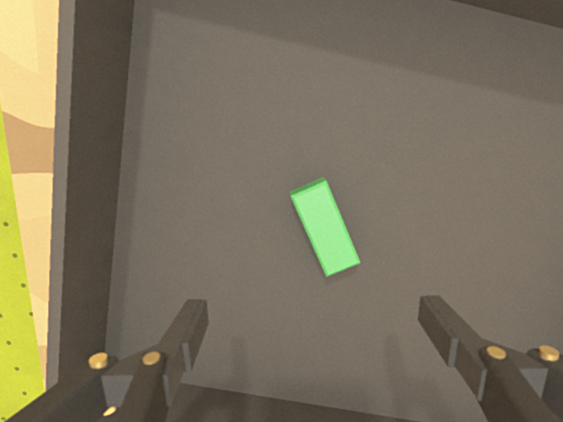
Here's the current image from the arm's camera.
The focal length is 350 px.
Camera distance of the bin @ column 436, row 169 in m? 0.194m.
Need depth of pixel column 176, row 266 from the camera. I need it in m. 0.207m.
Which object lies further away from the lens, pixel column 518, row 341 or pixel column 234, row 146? Pixel column 518, row 341.
